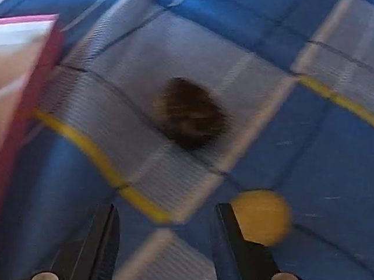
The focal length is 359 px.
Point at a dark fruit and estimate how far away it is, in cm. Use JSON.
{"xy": [190, 120], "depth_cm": 22.7}
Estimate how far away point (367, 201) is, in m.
0.21
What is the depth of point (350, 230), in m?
0.20
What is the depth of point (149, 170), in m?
0.24
